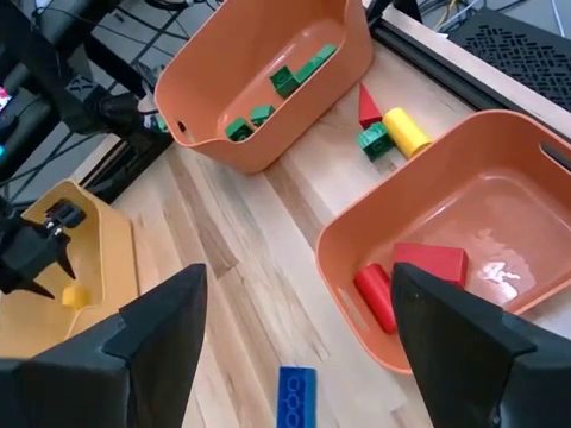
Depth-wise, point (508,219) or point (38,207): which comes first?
Point (508,219).

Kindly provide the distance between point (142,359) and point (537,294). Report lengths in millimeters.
~349 mm.

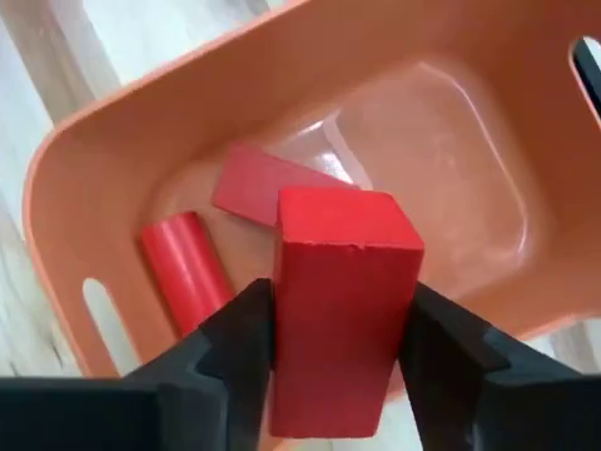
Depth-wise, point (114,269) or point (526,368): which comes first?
Point (526,368).

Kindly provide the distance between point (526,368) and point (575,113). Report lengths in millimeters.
~133 mm.

